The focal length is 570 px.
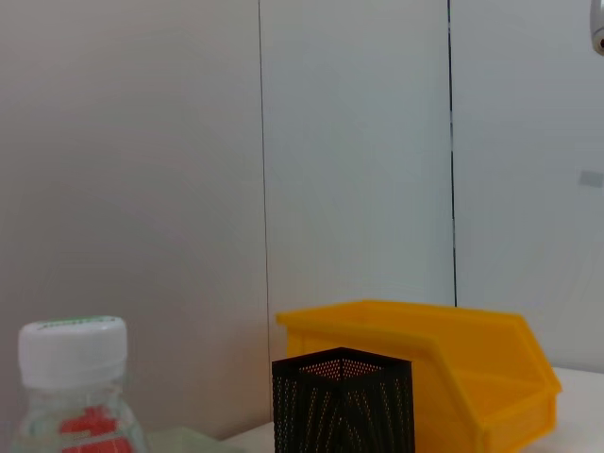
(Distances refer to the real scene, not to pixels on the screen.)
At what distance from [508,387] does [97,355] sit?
0.429 metres

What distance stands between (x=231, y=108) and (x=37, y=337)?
440 mm

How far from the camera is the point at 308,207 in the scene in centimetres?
66.9

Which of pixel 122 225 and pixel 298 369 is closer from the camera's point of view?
pixel 298 369

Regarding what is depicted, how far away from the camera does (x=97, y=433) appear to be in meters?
0.180

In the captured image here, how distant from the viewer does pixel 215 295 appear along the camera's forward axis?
0.571 metres

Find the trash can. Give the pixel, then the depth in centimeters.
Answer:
[443, 368], 42.6 centimeters

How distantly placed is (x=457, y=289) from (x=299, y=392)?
579mm

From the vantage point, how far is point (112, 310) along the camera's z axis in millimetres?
491

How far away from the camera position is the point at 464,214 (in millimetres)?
892

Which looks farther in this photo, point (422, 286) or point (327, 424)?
point (422, 286)

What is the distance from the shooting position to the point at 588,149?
0.784 metres

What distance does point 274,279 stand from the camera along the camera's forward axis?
2.064 ft

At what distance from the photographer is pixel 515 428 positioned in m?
0.445

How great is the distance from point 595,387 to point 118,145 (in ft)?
1.987

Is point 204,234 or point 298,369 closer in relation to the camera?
point 298,369

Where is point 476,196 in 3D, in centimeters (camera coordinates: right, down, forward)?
(27.5, -4.8, 87.9)

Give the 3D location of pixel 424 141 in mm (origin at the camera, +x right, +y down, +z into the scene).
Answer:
(189, -129, 849)
